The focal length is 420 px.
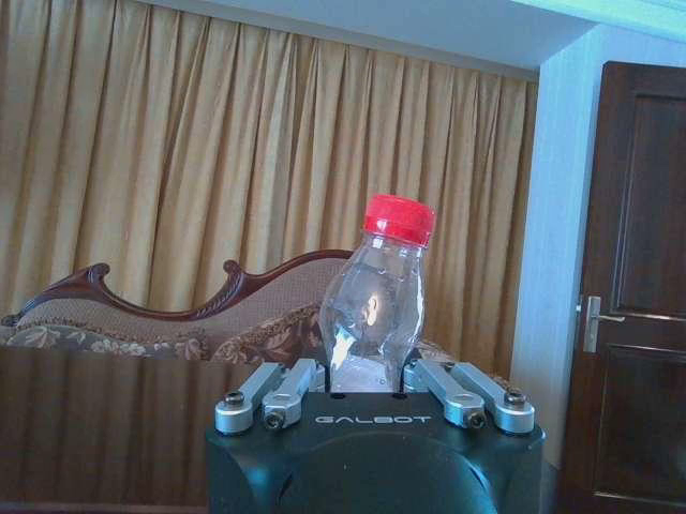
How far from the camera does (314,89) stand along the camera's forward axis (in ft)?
8.322

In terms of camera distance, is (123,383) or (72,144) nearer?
(123,383)

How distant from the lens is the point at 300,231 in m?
2.528

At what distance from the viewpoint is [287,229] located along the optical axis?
2.514 meters

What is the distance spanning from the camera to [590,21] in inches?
75.94

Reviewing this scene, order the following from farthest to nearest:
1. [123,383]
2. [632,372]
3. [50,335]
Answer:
[632,372] > [50,335] > [123,383]

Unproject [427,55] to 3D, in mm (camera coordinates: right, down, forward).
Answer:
(547, -1272, 2587)

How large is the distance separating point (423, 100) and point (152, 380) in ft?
8.195

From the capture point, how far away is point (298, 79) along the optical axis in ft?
8.298

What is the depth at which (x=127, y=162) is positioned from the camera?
7.709 ft

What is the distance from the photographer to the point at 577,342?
5.879 feet

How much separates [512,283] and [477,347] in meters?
0.480

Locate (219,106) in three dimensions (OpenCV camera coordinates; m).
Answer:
(-0.694, -0.890, 2.420)

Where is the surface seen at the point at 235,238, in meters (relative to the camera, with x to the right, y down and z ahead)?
(-0.596, -0.124, 2.415)

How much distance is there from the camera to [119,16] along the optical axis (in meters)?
2.329

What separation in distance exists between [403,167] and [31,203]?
212.5cm

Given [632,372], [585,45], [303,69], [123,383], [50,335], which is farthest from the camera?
[303,69]

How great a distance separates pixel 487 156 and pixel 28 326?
2.620 m

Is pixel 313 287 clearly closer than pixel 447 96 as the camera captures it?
Yes

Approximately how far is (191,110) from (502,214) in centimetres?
203.2

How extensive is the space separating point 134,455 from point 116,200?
226.8 centimetres

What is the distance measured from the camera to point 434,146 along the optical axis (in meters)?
2.673

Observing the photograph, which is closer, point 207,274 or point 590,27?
point 590,27
